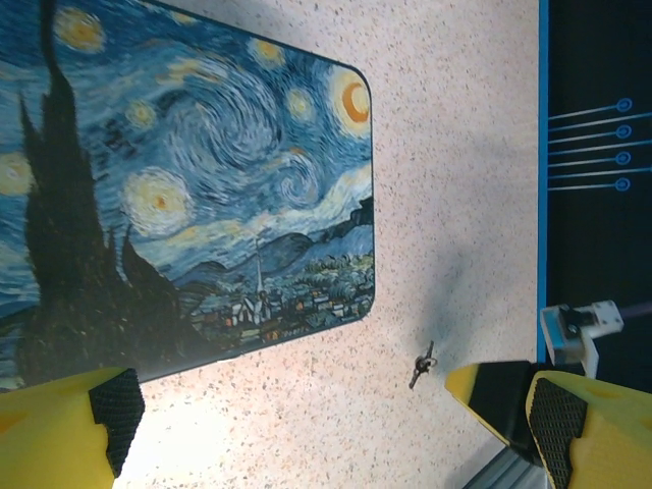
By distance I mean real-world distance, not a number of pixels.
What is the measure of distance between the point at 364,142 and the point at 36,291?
5.99 inches

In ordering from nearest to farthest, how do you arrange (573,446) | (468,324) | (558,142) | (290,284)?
(573,446)
(290,284)
(468,324)
(558,142)

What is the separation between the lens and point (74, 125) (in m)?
0.117

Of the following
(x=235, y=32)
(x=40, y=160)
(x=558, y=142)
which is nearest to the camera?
(x=40, y=160)

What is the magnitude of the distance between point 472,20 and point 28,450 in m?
0.504

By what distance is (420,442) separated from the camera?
0.378 metres

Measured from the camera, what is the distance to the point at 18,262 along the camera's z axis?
0.357 feet

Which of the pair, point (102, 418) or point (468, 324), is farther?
point (468, 324)

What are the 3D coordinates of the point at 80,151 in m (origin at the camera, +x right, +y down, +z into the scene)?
(-0.074, -0.028, 0.118)

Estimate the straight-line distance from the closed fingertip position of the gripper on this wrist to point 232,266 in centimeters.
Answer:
7.6

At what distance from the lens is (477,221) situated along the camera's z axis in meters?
0.446

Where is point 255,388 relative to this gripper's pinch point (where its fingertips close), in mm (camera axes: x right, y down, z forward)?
(-46, 58, 158)

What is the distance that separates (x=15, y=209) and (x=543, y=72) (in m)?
0.692

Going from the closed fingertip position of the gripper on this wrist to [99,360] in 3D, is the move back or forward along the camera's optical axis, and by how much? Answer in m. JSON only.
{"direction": "forward", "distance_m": 0.030}

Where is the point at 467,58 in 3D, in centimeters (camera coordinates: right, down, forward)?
(15.2, -19.9, 42.3)

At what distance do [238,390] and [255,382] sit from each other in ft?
0.039

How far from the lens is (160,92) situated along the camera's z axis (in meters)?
0.133

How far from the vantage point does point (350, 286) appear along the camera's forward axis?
0.658ft

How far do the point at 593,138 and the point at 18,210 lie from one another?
0.684 meters

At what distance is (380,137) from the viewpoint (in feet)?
1.079

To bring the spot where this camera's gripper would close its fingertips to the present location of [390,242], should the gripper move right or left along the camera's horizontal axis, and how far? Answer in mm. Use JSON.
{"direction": "right", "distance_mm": 54}

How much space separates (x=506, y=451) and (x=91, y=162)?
59.2 cm

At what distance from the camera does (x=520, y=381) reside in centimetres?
29.9

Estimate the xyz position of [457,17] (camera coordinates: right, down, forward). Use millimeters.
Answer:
(137, -236, 409)

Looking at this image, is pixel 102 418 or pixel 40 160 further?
pixel 40 160

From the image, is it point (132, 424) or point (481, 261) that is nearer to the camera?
point (132, 424)

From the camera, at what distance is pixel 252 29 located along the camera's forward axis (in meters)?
0.243
